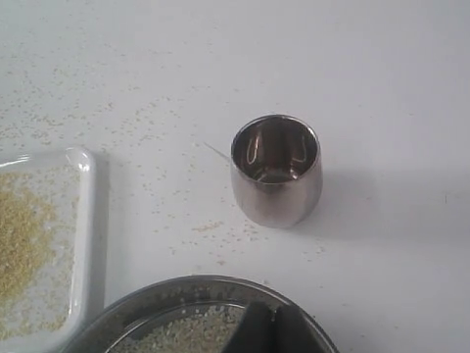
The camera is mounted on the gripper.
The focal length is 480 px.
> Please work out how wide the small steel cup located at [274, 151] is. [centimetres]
about 6.7 cm
